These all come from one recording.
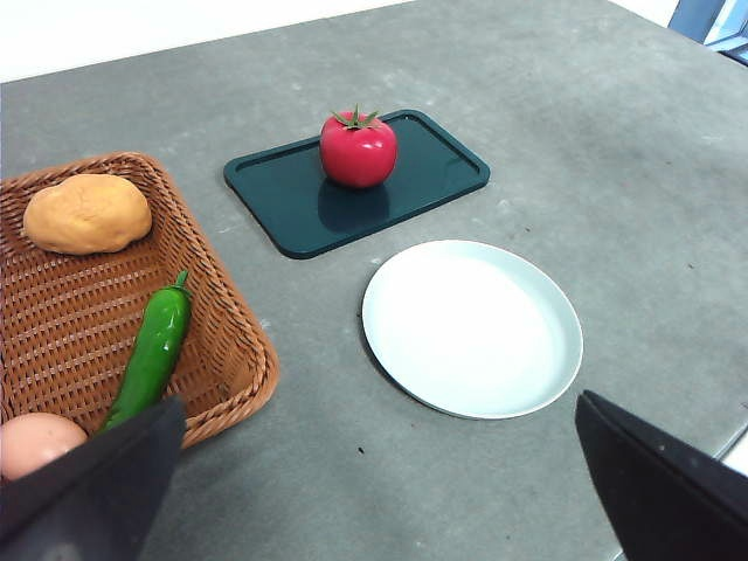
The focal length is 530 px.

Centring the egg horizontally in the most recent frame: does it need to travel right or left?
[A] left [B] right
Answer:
B
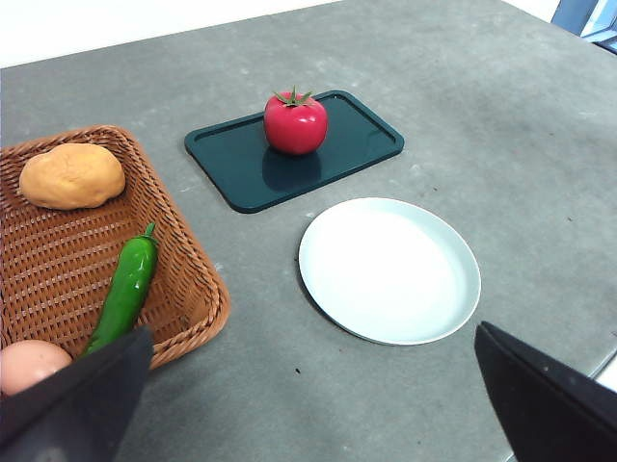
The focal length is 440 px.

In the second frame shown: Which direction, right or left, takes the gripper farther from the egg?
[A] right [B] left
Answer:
A
